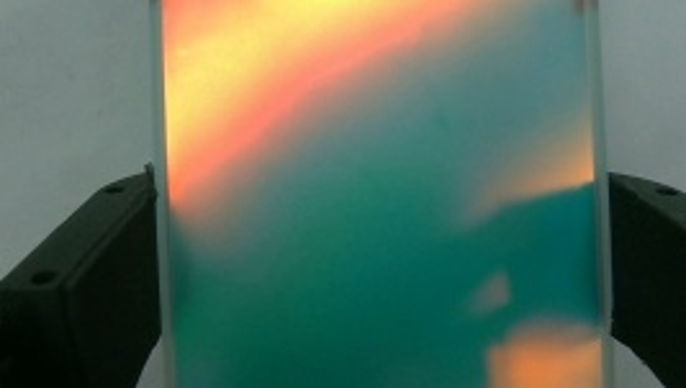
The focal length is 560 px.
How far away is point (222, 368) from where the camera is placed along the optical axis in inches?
3.13

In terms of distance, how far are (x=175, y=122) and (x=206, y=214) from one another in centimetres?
1.4

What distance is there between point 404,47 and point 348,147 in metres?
0.017

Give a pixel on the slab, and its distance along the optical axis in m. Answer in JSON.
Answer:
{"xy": [376, 176], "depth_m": 0.081}

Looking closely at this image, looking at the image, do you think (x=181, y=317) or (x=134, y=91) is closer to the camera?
(x=181, y=317)

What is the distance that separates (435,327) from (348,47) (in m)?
0.042

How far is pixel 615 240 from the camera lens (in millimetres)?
82

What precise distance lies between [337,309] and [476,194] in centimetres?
2.6

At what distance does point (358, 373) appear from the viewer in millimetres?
80

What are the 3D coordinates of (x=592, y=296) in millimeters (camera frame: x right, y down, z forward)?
(36, 15, 83)

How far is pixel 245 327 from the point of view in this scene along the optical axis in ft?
0.261

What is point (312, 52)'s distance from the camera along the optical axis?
8.0cm

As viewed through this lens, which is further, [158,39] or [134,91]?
[134,91]

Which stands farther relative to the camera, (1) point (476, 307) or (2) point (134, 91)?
(2) point (134, 91)

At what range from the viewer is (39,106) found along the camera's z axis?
0.113 metres

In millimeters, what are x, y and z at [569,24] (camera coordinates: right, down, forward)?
(34, -25, 82)

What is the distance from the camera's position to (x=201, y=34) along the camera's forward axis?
0.079m

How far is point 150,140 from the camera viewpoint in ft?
0.372
